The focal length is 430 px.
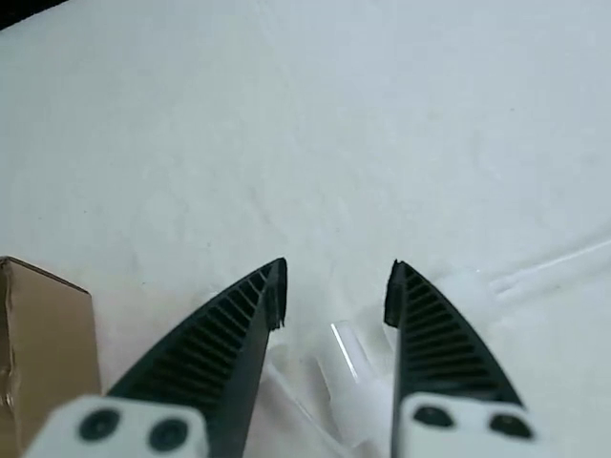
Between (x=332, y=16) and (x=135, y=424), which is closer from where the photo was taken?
(x=135, y=424)

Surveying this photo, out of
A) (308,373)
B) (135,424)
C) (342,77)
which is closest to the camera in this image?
(135,424)

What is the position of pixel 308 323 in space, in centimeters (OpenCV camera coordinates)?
(0.4, 4.5, 19.4)

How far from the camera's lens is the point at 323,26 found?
27.7cm

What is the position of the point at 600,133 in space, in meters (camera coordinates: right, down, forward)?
(0.148, -0.044, 0.213)

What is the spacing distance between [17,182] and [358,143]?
20.5cm

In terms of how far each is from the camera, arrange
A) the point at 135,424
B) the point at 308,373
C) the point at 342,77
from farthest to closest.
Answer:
the point at 342,77 > the point at 308,373 > the point at 135,424

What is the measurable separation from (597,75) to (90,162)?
0.287m

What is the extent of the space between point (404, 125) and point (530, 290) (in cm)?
10.4

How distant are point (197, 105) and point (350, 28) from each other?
107mm

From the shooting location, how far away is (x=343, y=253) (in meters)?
0.206

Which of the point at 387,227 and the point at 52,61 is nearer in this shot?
the point at 387,227

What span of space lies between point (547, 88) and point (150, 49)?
0.812 ft

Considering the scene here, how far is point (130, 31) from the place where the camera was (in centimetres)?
31.0

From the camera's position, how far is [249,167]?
238 millimetres

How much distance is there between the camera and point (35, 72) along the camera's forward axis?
0.311 m

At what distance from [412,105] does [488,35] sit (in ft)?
0.219

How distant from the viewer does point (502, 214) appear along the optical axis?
0.202 metres

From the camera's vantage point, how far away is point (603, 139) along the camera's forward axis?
0.211 m

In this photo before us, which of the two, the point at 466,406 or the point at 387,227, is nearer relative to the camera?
the point at 466,406

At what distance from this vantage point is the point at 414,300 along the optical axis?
0.119 meters

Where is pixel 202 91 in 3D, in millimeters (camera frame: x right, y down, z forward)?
(-61, -82, 270)

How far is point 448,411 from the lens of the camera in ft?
0.253
